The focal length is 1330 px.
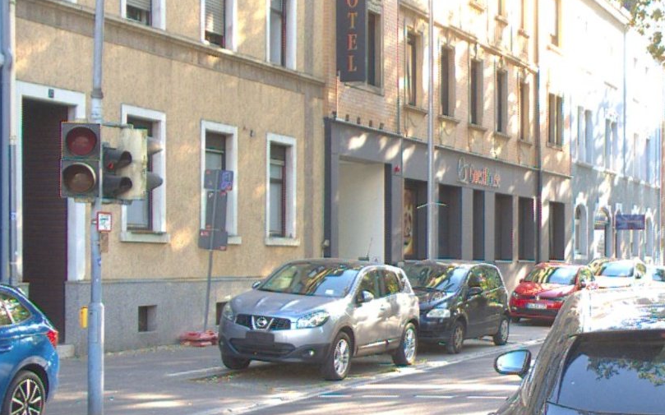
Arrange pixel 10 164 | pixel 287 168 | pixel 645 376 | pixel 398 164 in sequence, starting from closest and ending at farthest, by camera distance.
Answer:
1. pixel 645 376
2. pixel 10 164
3. pixel 287 168
4. pixel 398 164

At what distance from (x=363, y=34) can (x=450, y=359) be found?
9374mm

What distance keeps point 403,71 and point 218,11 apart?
8910mm

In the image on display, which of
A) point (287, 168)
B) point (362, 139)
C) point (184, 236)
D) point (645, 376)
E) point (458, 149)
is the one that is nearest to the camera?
point (645, 376)

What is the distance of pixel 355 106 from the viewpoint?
30367mm

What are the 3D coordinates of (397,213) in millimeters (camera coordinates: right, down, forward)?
(1578, 127, 32349)

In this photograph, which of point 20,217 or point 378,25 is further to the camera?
point 378,25

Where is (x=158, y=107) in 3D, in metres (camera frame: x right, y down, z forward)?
(-2.92, -1.61, 23.07)

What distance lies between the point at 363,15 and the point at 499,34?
12.3 metres

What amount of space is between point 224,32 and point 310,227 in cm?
477

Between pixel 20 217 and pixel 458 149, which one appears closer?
pixel 20 217

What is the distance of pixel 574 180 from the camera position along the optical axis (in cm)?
4944

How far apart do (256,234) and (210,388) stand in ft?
30.3

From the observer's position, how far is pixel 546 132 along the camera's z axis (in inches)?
1782

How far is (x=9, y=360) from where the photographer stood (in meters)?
12.6

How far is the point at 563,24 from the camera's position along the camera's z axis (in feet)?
156

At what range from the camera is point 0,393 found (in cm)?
1249

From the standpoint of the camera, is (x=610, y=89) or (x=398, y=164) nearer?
(x=398, y=164)

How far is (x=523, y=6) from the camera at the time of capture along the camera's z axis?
144 feet

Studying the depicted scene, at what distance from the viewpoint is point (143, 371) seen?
18883 mm

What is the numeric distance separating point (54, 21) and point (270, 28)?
7.08 meters

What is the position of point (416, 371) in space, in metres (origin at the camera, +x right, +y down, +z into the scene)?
(1.28, 2.38, 20.14)

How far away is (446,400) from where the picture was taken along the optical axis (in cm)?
1560
